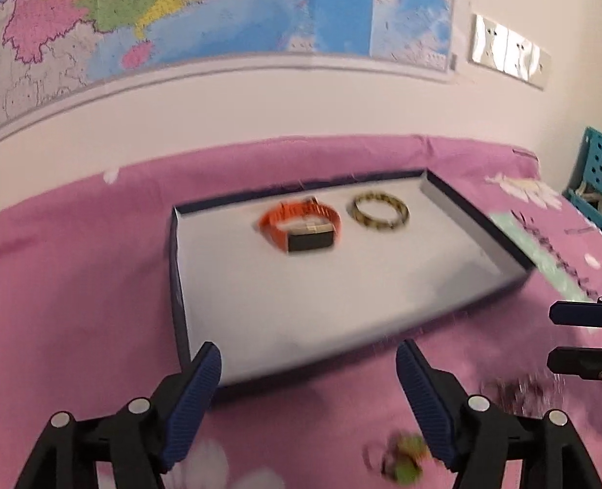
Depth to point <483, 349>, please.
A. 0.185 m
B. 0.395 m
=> A. 0.185 m
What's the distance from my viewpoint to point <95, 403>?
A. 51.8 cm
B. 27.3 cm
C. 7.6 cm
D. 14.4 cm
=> D. 14.4 cm
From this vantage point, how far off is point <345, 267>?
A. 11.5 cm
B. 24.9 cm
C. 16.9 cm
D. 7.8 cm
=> B. 24.9 cm
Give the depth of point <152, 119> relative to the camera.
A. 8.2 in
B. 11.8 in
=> B. 11.8 in
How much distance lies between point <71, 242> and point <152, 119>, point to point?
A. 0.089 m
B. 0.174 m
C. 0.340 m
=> B. 0.174 m
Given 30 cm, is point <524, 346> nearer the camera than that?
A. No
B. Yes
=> B. Yes
